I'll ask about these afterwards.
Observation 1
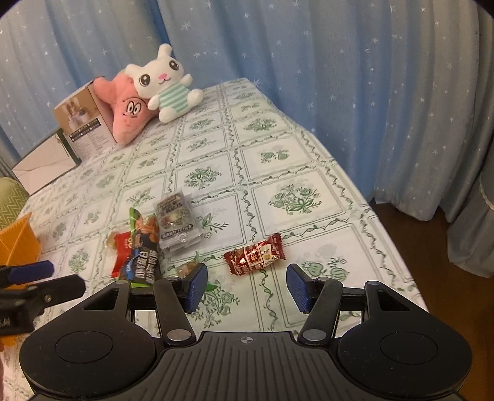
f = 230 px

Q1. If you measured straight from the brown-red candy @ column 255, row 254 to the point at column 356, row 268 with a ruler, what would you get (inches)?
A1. 3.4

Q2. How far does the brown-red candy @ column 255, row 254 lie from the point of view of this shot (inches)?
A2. 7.6

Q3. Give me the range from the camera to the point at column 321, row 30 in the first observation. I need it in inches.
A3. 19.7

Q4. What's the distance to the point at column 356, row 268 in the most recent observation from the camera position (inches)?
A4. 6.8

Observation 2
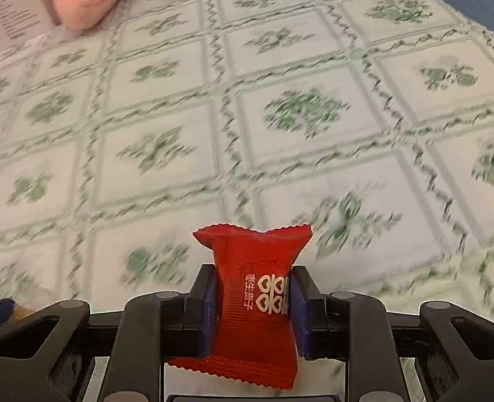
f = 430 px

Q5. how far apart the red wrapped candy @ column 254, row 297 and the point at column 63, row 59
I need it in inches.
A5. 14.6

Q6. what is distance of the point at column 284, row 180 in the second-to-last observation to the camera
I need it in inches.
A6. 10.5

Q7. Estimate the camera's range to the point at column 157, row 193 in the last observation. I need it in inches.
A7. 10.2

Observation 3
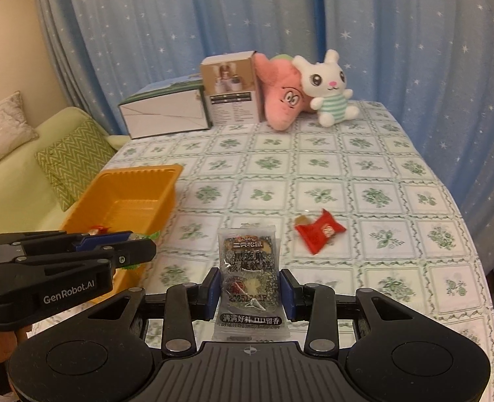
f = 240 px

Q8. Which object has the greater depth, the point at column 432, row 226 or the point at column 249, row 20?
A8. point at column 249, row 20

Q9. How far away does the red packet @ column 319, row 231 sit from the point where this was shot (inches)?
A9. 13.0

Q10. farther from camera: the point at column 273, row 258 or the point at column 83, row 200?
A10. point at column 83, row 200

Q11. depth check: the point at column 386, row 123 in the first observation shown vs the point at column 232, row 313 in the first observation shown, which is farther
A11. point at column 386, row 123 in the first observation shown

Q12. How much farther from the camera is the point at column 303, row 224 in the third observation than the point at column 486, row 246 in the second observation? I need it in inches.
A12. 6.7

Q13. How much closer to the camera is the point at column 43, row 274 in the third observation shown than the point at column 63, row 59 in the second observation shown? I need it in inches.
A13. 12.5

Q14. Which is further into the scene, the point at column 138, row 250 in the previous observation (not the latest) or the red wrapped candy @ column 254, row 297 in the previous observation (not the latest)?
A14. point at column 138, row 250 in the previous observation (not the latest)

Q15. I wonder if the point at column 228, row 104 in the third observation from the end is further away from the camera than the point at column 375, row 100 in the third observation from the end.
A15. no

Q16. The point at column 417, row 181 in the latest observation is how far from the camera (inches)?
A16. 15.4

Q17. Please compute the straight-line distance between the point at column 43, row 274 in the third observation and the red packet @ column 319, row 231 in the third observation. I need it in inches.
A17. 12.5

